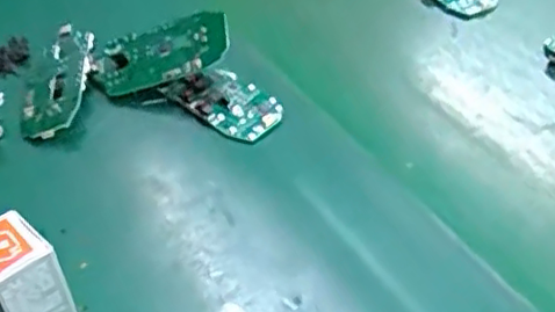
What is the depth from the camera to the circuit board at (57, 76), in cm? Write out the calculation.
Opposite edges: (70, 23), (35, 140)
True size across the view ≈ 8.2 cm
Size in the image = sqrt((70 - 35)^2 + (140 - 23)^2) = 122 px
Focal length ≈ 730 px
Distance = focal length * true size / size in the image = 730 * 8.2 / 122 = 49.1 cm
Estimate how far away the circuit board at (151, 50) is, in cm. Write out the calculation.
Opposite edges: (91, 78), (228, 33)
True size across the view ≈ 9.6 cm
Size in the image = sqrt((228 - 91)^2 + (78 - 33)^2) = 144 px
Distance = focal length * true size / size in the image = 730 * 9.6 / 144 = 48.7 cm
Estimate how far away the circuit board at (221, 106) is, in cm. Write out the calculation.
Opposite edges: (160, 90), (283, 117)
True size across the view ≈ 8.2 cm
Size in the image = sqrt((283 - 160)^2 + (117 - 90)^2) = 126 px
Distance = focal length * true size / size in the image = 730 * 8.2 / 126 = 47.5 cm
